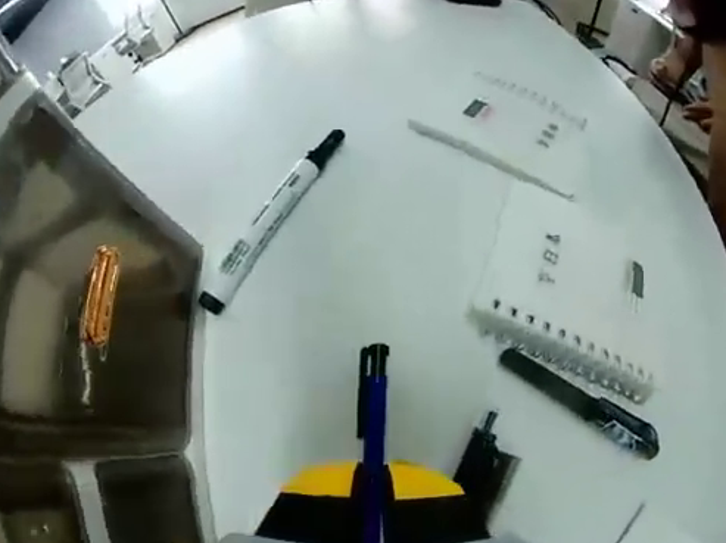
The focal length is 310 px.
(1) Is the surface at 408,124 out past 40 centimetres from the camera? Yes or no?
Solution: No.
(2) Using depth, how far is the surface at 555,396 from the surface at 228,96?
Solution: 32.6 centimetres.
(3) Where along the depth axis is the surface at 555,396, counting from the camera?
Solution: 10.5 centimetres.
(4) Need the closer of the surface at 573,299 and the surface at 604,203 to the camera.
Solution: The surface at 573,299.
(5) what depth is the surface at 469,118 at
Solution: 17.0 centimetres.
(6) Identify whichever of the surface at 420,495 and the surface at 228,96 lies farther from the camera.
Solution: The surface at 228,96.
